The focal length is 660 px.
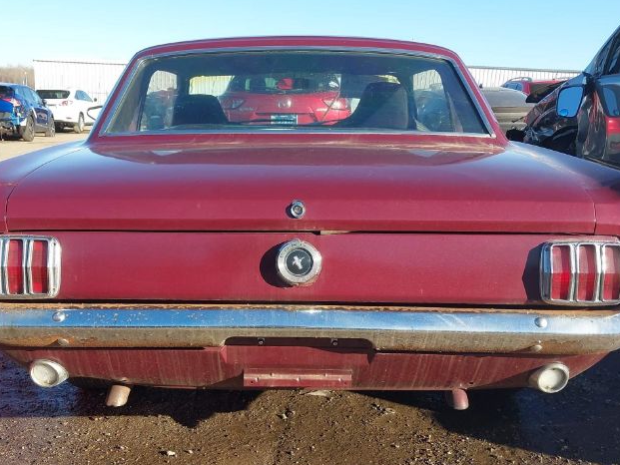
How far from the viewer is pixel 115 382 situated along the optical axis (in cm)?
224

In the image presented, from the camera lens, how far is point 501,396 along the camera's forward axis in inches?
122

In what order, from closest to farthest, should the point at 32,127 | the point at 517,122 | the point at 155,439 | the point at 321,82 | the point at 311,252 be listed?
the point at 311,252
the point at 155,439
the point at 321,82
the point at 517,122
the point at 32,127

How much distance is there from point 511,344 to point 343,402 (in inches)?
47.9

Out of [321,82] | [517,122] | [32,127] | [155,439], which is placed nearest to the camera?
[155,439]

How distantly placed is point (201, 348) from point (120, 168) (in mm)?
694

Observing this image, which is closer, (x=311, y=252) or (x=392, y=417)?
(x=311, y=252)

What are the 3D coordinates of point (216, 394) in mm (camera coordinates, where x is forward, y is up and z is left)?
(3089, -774, 448)

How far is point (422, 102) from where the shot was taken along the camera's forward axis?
3145mm

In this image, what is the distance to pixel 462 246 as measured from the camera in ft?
6.59

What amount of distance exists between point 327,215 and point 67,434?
1.58m

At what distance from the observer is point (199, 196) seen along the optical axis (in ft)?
6.55

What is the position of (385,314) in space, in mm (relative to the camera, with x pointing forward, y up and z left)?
(1997, -250, -229)

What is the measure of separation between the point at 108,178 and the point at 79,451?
1177mm

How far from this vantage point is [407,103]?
308 cm

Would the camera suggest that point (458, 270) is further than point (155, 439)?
No

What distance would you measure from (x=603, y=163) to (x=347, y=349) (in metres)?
3.83

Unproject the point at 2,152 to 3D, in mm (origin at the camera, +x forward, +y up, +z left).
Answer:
(13540, 1690, 6445)

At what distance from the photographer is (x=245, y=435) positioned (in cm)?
272

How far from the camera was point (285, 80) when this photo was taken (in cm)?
316

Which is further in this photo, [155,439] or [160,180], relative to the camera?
[155,439]

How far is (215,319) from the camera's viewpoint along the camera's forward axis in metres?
1.97

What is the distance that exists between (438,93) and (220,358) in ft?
5.80
